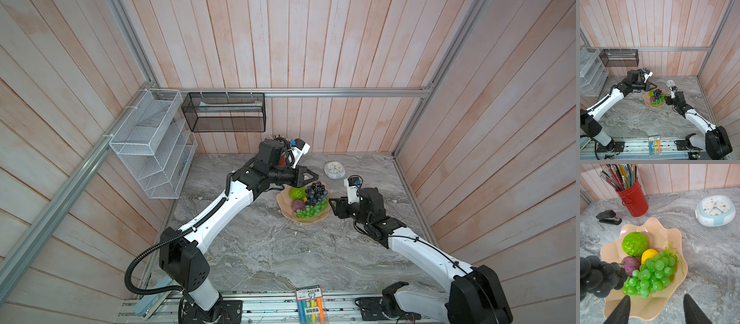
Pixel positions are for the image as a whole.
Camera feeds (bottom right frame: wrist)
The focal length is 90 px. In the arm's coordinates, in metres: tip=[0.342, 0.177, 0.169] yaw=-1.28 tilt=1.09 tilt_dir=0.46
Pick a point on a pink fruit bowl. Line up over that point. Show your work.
Pink fruit bowl: pixel (644, 315)
Going straight down, the gripper lands at: (676, 307)
Error right in the image ≈ -0.054 m
Error up in the image ≈ -0.013 m
Image right, in the arm's axes = (cos(yaw), sin(yaw)) = (cos(-1.28), sin(-1.28)) = (0.287, -0.958)
Image up, in the arm's axes = (-sin(yaw), cos(yaw)) = (0.958, 0.287)
Move = error right * image right + error up * image up = -0.054 * (0.287, -0.958) + (-0.013) * (0.958, 0.287) = (-0.028, 0.048) m
New position = tip + move = (0.342, 0.177) + (-0.028, 0.048) = (0.314, 0.225) m
Distance to move = sqrt((-0.028)^2 + 0.048^2) = 0.056 m
Already lined up (within 0.02 m)? 0.056 >= 0.02, so no
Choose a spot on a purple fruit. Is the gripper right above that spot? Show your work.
Purple fruit: pixel (630, 267)
Going straight down, the gripper lands at: (676, 307)
Error right in the image ≈ -0.098 m
Error up in the image ≈ 0.083 m
Image right, in the arm's axes = (cos(yaw), sin(yaw)) = (cos(-1.28), sin(-1.28)) = (0.287, -0.958)
Image up, in the arm's axes = (-sin(yaw), cos(yaw)) = (0.958, 0.287)
Move = error right * image right + error up * image up = -0.098 * (0.287, -0.958) + 0.083 * (0.958, 0.287) = (0.051, 0.118) m
New position = tip + move = (0.342, 0.177) + (0.051, 0.118) = (0.393, 0.295) m
Distance to move = sqrt(0.051^2 + 0.118^2) = 0.129 m
Lined up (within 0.02 m)? 0.129 >= 0.02, so no
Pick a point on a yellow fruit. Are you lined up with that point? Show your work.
Yellow fruit: pixel (649, 253)
Going straight down, the gripper lands at: (676, 307)
Error right in the image ≈ -0.048 m
Error up in the image ≈ 0.108 m
Image right, in the arm's axes = (cos(yaw), sin(yaw)) = (cos(-1.28), sin(-1.28)) = (0.287, -0.958)
Image up, in the arm's axes = (-sin(yaw), cos(yaw)) = (0.958, 0.287)
Move = error right * image right + error up * image up = -0.048 * (0.287, -0.958) + 0.108 * (0.958, 0.287) = (0.090, 0.077) m
New position = tip + move = (0.342, 0.177) + (0.090, 0.077) = (0.432, 0.254) m
Distance to move = sqrt(0.090^2 + 0.077^2) = 0.118 m
Lined up (within 0.02 m)? 0.118 >= 0.02, so no
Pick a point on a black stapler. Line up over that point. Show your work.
Black stapler: pixel (608, 216)
Going straight down, the gripper lands at: (676, 307)
Error right in the image ≈ -0.250 m
Error up in the image ≈ 0.326 m
Image right, in the arm's axes = (cos(yaw), sin(yaw)) = (cos(-1.28), sin(-1.28)) = (0.287, -0.958)
Image up, in the arm's axes = (-sin(yaw), cos(yaw)) = (0.958, 0.287)
Move = error right * image right + error up * image up = -0.250 * (0.287, -0.958) + 0.326 * (0.958, 0.287) = (0.241, 0.333) m
New position = tip + move = (0.342, 0.177) + (0.241, 0.333) = (0.583, 0.510) m
Distance to move = sqrt(0.241^2 + 0.333^2) = 0.411 m
Already lined up (within 0.02 m)? 0.411 >= 0.02, so no
